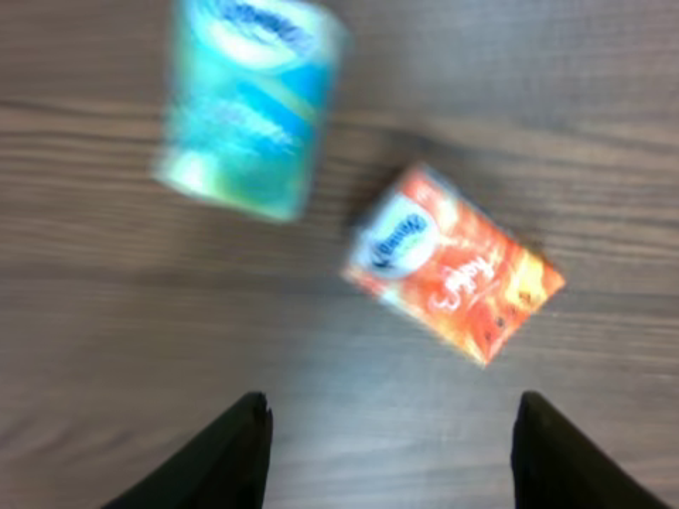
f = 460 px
What depth would a depth sensor at the camera report for the orange Kleenex pack (m)? Roughly is fine. -> ~0.18m
Quick check: width of the orange Kleenex pack (m)? Roughly is fine. -> ~0.05m
The orange Kleenex pack — real length (m)? Roughly is fine. -> ~0.07m
